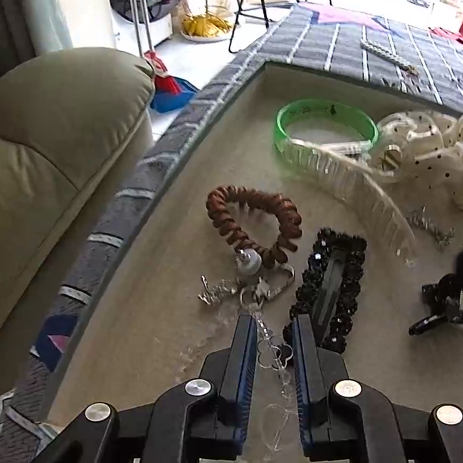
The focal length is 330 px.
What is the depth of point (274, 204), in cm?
17.0
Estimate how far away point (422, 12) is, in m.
1.581
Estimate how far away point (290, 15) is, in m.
0.441
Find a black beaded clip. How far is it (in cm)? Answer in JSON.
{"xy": [330, 289], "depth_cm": 15.6}
